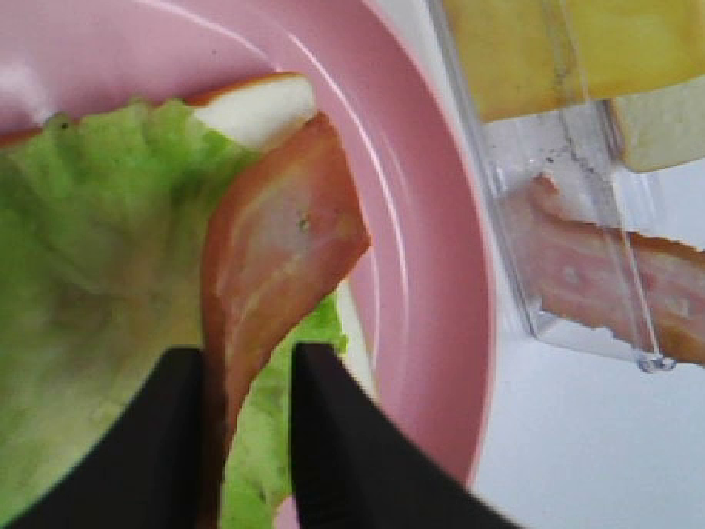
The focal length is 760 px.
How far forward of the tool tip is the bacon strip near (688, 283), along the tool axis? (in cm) Around 11.7 cm
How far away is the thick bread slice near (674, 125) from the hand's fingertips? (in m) Around 0.291 m
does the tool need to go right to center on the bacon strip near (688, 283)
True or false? True
